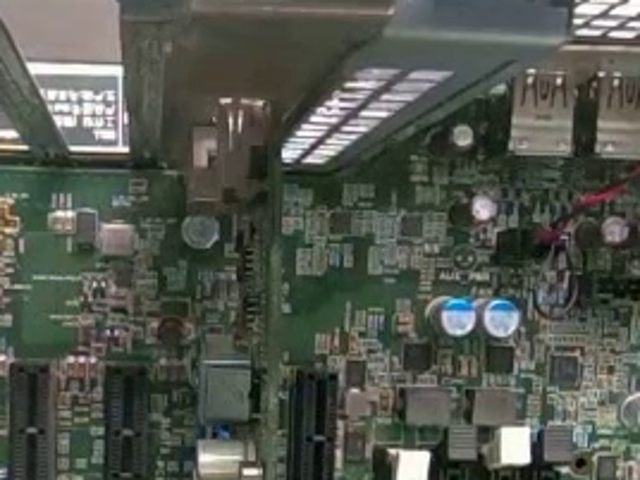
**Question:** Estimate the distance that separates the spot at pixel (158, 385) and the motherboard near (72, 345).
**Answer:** I'd say 2.1 cm.

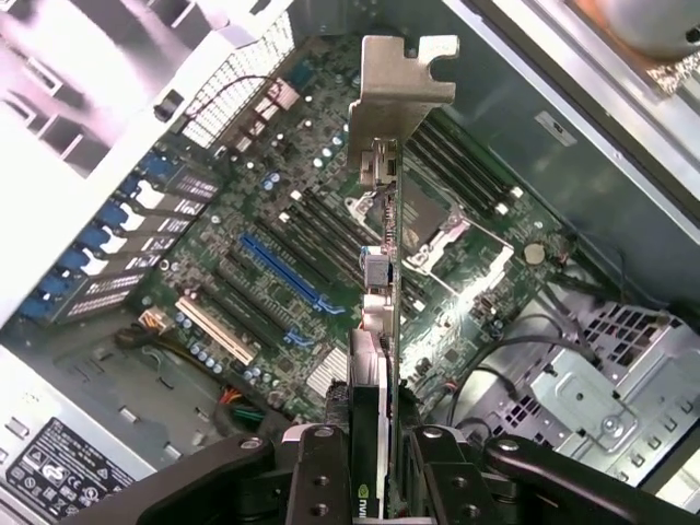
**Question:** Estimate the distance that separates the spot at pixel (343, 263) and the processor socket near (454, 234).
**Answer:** I'd say 10.4 cm.

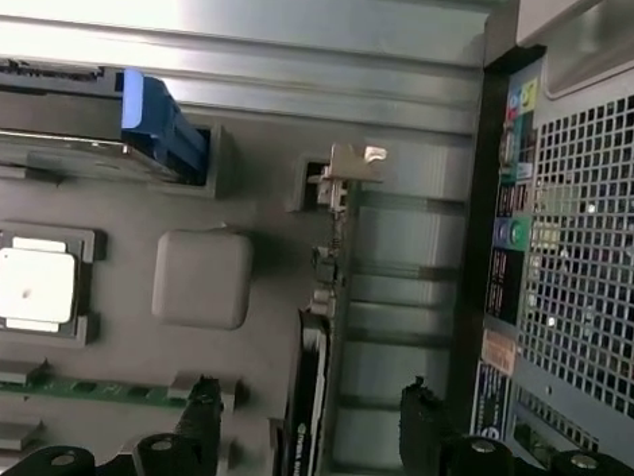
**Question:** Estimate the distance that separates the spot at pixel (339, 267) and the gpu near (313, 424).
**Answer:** I'd say 6.8 cm.

